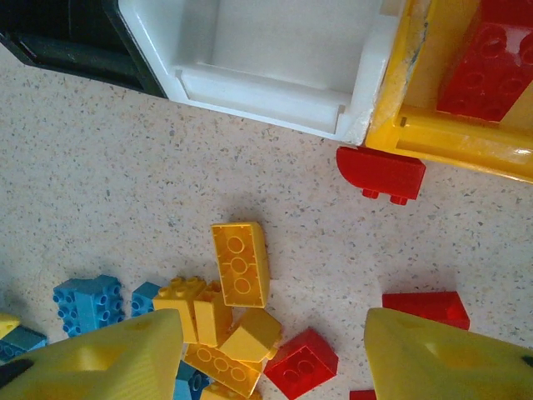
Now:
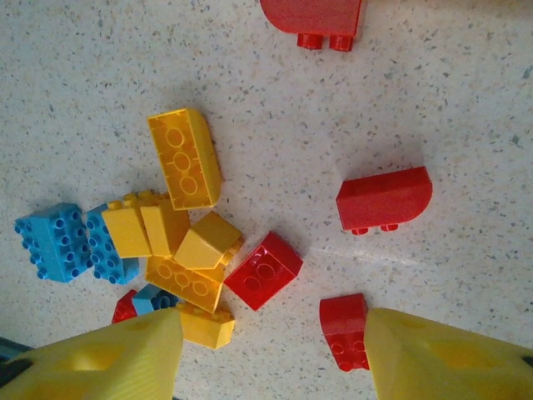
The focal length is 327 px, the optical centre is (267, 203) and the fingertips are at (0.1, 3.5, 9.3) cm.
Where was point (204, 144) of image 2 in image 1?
[261, 252]
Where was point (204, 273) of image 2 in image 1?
[247, 364]
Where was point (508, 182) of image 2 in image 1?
[528, 313]
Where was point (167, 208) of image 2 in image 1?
[219, 303]
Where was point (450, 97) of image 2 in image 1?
[482, 241]
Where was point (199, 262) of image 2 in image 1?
[245, 355]
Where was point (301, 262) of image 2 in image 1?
[337, 358]
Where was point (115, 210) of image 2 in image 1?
[167, 299]
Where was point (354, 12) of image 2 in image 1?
[416, 183]
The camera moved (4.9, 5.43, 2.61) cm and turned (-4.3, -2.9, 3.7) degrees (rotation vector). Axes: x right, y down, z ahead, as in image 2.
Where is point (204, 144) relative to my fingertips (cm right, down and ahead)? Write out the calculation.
Match in image 1: (261, 252)
Lens distortion: small
Without the rotation = (261, 252) rotated by (4.3, 2.9, -3.7) degrees = (280, 227)
Shift in y = 227 - 144 = 83 px
Pixels from centre = 227 - 203 = 24 px
Depth = (focal length × move down - pixels from centre × move ahead) / shift = (327 × 5.43 - 24 × 2.61) / 83 = (1775.61 - 62.64) / 83 = 1712.97 / 83 = 20.6 cm
Right of the camera = (x - centre x) × depth / focal length = (204 - 267) × 20.6 / 327 = -4.0 cm
Down from the camera = (y - centre y) × depth / focal length = (144 - 203) × 20.6 / 327 = -3.7 cm
From the fingertips = (right, down, depth) - fingertips = (-4.0, -3.7, 20.6) - (0.1, 3.5, 9.3) = (-4.1, -7.2, 11.3) cm
If I closed now, would that point be between the fingertips? no
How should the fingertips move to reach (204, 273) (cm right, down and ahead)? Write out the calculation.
Match in image 1: (247, 364)
Lens distortion: small
Without the rotation = (247, 364) rotated by (4.3, 2.9, -3.7) degrees = (273, 335)
Shift in x = 273 - 204 = 69 px
Pixels from centre = 273 - 267 = 6 px
Depth = (focal length × move right - pixels from centre × move ahead) / shift = (327 × 4.9 - 6 × 2.61) / 69 = (1602.3 - 15.66) / 69 = 1586.64 / 69 = 23.0 cm
Right of the camera = (x - centre x) × depth / focal length = (204 - 267) × 23.0 / 327 = -4.4 cm
Down from the camera = (y - centre y) × depth / focal length = (273 - 203) × 23.0 / 327 = 4.9 cm
From the fingertips = (right, down, depth) - fingertips = (-4.4, 4.9, 23.0) - (0.1, 3.5, 9.3) = (-4.5, 1.4, 13.7) cm
If I closed now, would that point be between the fingertips? no
